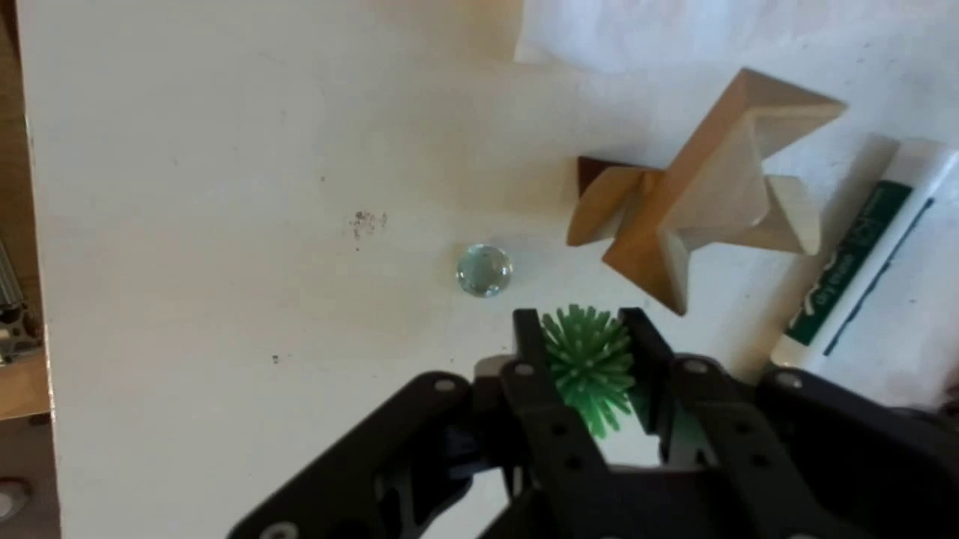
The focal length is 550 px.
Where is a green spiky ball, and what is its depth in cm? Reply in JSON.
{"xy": [591, 367], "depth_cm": 15.4}
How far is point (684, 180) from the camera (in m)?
0.139
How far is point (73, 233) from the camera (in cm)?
18.7
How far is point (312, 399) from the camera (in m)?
0.210
